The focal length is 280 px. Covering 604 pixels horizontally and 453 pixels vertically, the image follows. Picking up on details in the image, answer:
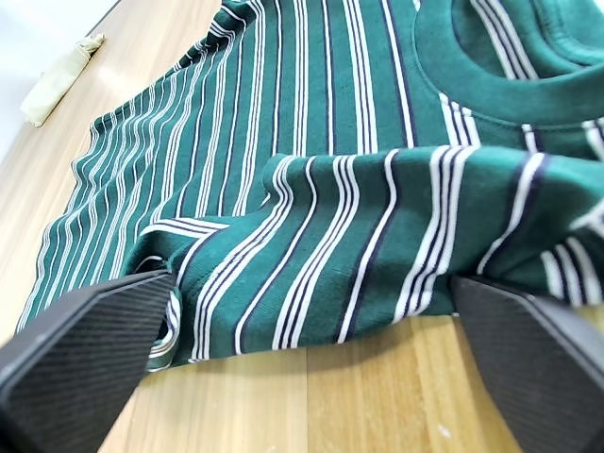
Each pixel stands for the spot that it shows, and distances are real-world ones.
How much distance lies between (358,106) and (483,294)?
0.102 metres

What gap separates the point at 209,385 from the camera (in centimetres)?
12.8

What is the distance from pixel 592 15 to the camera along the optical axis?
0.088 meters

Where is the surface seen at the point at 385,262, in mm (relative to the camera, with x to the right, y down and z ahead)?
(25, 6, 92)

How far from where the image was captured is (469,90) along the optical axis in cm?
10.8

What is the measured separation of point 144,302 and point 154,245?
0.149ft

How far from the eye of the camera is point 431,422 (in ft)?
0.279

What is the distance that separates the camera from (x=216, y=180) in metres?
0.174

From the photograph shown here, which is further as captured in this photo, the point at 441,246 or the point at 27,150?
the point at 27,150

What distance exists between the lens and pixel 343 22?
0.535ft

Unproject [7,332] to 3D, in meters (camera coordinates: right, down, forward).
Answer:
(-0.269, 0.078, 0.252)

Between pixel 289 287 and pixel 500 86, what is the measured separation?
0.103 m

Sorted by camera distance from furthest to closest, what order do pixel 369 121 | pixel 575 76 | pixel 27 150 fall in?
pixel 27 150
pixel 369 121
pixel 575 76

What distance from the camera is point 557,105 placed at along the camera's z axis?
0.288 feet

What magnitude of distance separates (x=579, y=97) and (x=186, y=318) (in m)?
0.155

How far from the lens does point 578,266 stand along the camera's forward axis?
7.1 centimetres

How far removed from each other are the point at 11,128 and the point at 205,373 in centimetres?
82.2

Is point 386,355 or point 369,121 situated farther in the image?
point 369,121

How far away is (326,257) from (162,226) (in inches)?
2.73

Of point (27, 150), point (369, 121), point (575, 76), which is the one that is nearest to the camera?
point (575, 76)

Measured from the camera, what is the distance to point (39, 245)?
0.295m

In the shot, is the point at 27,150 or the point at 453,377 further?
the point at 27,150

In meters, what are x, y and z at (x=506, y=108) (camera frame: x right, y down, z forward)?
(0.068, -0.047, 0.098)
